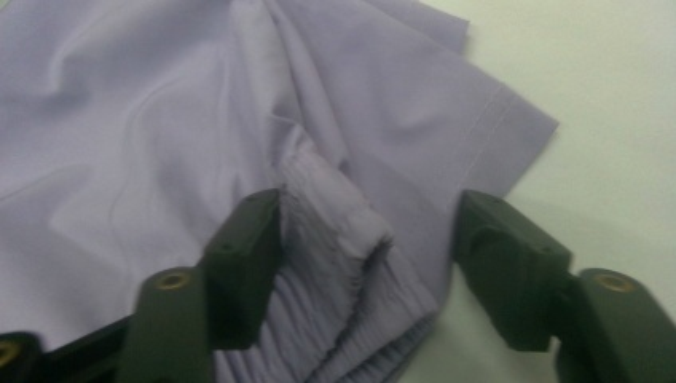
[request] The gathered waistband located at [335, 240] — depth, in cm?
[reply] 8.1
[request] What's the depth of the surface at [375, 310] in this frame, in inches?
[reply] 3.3
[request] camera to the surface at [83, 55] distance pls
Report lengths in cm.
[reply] 13.0
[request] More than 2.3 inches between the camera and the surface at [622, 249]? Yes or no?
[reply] yes
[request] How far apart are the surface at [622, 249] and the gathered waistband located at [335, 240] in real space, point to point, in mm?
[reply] 84
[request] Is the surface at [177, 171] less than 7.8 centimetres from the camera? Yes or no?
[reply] no
